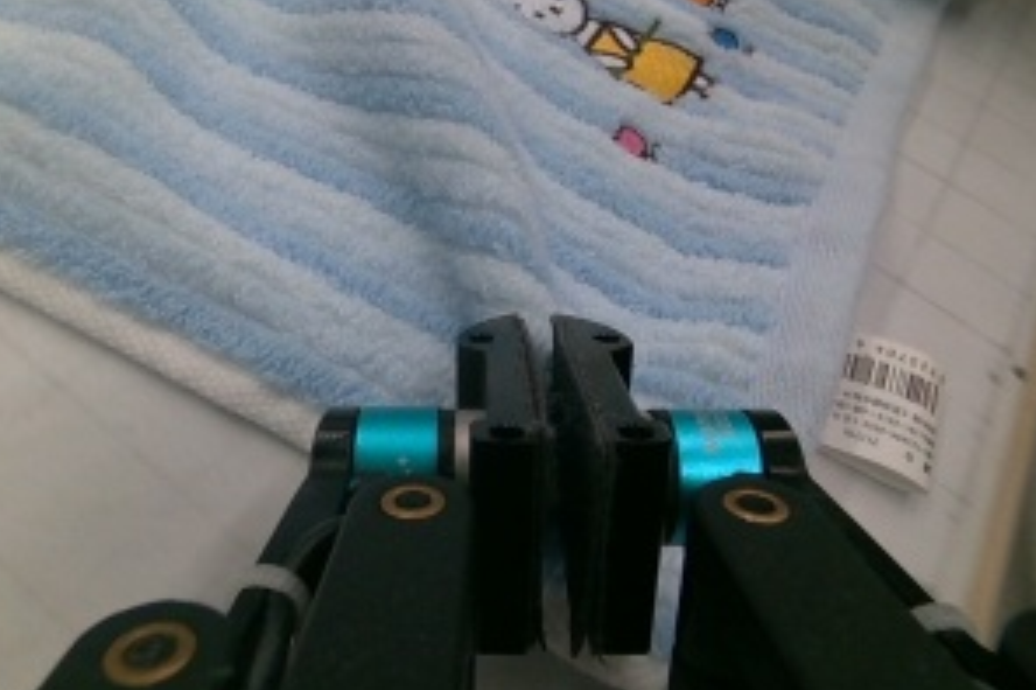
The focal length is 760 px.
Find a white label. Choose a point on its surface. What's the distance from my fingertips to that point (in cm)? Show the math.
Where the fingertips would meet: pixel (527, 397), depth: about 11.4 cm
White label: pixel (887, 408), depth: about 13.7 cm
Ahead = object depth - fingertip depth = 13.7 - 11.4 = 2.3 cm
Right of the fingertips: about 6.7 cm
Down from the fingertips: about 0.4 cm
Distance = sqrt(ahead^2 + right^2 + down^2) = sqrt(2.3^2 + 6.7^2 + 0.4^2) = 7.1 cm
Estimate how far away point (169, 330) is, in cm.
11.5
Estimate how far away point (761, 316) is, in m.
0.141
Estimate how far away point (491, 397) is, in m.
0.084
